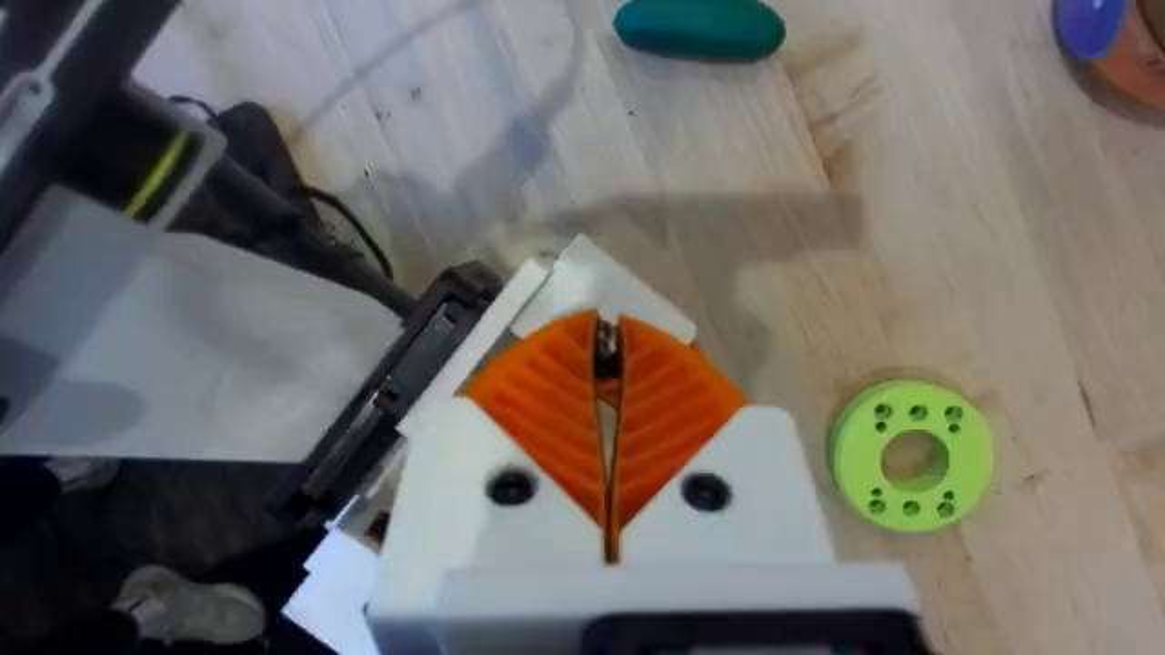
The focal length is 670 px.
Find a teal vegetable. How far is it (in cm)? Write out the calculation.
Location: (701, 28)
Edge pixels: (616, 31), (785, 31)
Apparent size = 785 - 616 = 169 px
Real size ≈ 9.0 cm
Distance from the camera = focal length × real size / apparent size = 670 × 9.0 / 169 = 35.7 cm
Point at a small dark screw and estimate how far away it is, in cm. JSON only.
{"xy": [601, 352], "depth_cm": 16.1}
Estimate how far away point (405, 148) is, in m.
0.40
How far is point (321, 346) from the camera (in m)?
0.22
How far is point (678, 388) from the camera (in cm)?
14.0
